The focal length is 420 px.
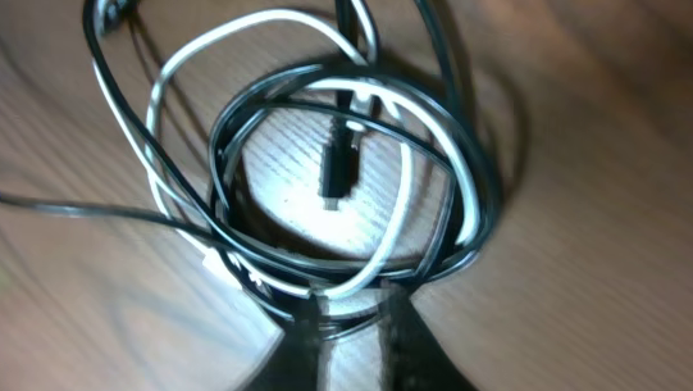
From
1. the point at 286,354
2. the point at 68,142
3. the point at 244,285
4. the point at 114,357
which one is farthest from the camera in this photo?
the point at 114,357

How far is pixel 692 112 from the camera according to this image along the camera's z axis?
12.8cm

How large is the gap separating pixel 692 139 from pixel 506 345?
9.9 centimetres

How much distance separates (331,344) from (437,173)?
95 millimetres

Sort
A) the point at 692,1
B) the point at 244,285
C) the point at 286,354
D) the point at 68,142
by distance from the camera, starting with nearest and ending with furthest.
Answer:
1. the point at 286,354
2. the point at 692,1
3. the point at 244,285
4. the point at 68,142

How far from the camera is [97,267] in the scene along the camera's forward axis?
23.5cm

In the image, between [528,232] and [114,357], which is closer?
[528,232]

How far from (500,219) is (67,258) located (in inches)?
9.35

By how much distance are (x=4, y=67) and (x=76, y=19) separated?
6.0 cm

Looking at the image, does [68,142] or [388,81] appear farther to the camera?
[68,142]

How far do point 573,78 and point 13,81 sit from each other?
26.7 cm

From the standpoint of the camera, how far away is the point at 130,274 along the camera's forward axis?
228 mm

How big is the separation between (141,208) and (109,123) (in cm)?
4.5

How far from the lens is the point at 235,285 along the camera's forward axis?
8.08 inches

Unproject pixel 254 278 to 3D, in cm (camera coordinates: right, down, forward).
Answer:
(-4.3, 3.8, 19.4)

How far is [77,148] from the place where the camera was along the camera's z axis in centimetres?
21.5

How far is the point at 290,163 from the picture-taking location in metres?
0.178

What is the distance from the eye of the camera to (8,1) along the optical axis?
0.203 meters

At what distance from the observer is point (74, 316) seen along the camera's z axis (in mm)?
253

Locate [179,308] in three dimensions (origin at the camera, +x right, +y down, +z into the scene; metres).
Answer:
(-0.089, 0.060, 0.223)

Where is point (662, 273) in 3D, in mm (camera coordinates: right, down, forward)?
(110, 27, 144)

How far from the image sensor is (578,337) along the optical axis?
0.523 ft

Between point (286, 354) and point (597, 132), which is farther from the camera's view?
point (597, 132)
